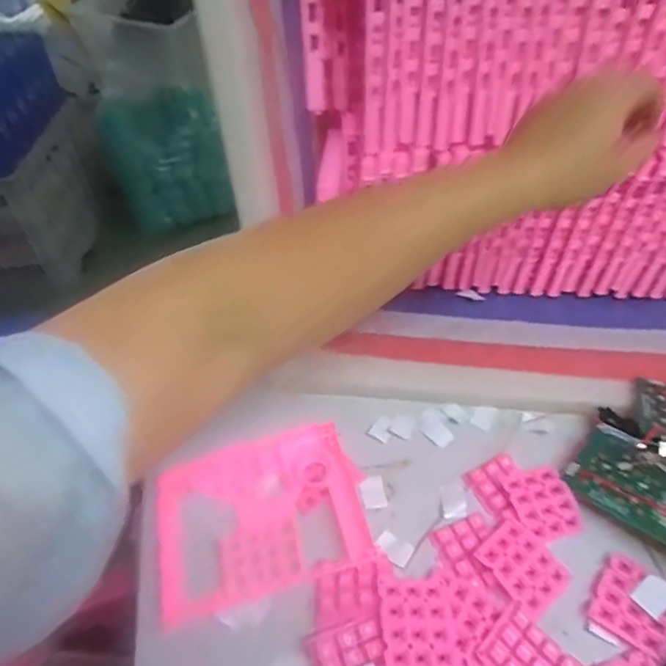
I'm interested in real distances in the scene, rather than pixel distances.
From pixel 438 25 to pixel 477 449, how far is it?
374 mm

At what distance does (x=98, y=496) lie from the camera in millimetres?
201

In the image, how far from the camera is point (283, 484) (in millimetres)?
451

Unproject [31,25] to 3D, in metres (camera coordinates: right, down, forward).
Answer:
(-0.951, -0.969, 1.634)

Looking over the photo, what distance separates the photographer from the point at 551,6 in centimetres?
42.5

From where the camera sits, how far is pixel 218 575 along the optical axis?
1.303 feet

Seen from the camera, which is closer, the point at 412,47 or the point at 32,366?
the point at 32,366

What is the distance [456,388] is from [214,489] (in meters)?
0.252

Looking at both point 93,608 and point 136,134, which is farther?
point 136,134

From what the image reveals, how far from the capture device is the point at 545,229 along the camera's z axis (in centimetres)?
55.1

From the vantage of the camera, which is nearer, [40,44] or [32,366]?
[32,366]

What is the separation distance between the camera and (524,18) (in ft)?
1.423

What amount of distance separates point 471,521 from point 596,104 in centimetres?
32.1

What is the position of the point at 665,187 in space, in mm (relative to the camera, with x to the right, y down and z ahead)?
(322, -141, 501)

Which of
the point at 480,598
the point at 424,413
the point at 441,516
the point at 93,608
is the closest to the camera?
the point at 480,598

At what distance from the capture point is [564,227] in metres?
0.547

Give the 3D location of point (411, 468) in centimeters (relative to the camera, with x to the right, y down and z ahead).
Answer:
(7.1, 12.3, 47.3)

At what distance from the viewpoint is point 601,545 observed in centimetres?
40.6

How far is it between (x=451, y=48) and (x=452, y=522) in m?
0.406

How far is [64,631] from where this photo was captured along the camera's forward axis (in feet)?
2.249

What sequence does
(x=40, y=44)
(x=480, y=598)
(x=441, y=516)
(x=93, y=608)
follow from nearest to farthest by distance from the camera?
(x=480, y=598) → (x=441, y=516) → (x=93, y=608) → (x=40, y=44)

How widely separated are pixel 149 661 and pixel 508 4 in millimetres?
574

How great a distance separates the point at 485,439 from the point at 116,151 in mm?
1695
